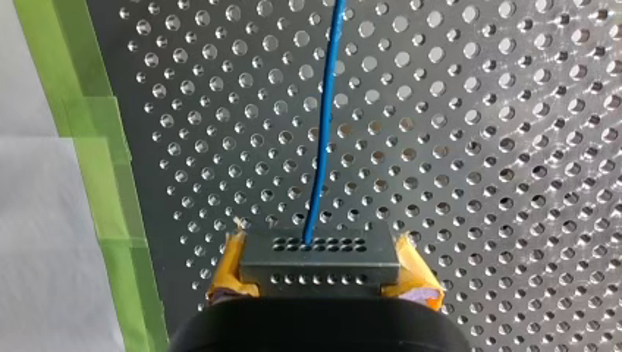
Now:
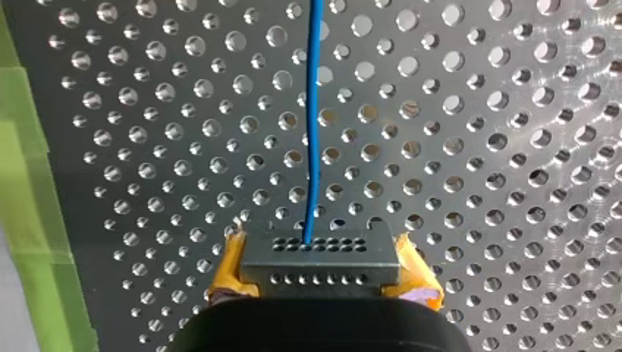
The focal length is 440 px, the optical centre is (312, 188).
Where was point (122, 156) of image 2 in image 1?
[189, 162]
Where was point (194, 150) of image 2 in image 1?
[243, 157]
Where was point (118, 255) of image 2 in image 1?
[183, 240]
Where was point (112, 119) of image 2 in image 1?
[182, 134]
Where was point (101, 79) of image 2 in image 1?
[175, 105]
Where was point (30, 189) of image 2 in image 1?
[116, 189]
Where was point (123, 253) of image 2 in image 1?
[187, 237]
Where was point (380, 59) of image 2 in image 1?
[385, 87]
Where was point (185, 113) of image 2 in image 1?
[237, 129]
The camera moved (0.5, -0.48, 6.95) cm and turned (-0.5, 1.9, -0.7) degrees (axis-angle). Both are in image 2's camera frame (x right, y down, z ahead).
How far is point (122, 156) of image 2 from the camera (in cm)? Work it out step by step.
Match in image 1: (189, 162)
Lens distortion: small
Corrected for the turn = (189, 162) rotated by (0.5, -1.9, 0.7) degrees = (173, 156)
Disparity in x = 173 - 122 = 51 px
Pixels from centre = 173 - 312 = -139 px
Depth = (focal length · move right - pixels from centre · move ahead) / disparity = (440 · 0.5 - (-139) · 6.95) / 51 = (220 - (-966.05)) / 51 = 1186.05 / 51 = 23.3 cm
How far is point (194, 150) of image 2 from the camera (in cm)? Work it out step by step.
Match in image 1: (243, 157)
Lens distortion: small
Corrected for the turn = (243, 157) rotated by (0.5, -1.9, 0.7) degrees = (228, 152)
Disparity in x = 228 - 194 = 34 px
Pixels from centre = 228 - 312 = -84 px
Depth = (focal length · move right - pixels from centre · move ahead) / disparity = (440 · 0.5 - (-84) · 6.95) / 34 = (220 - (-583.8)) / 34 = 803.8 / 34 = 23.6 cm
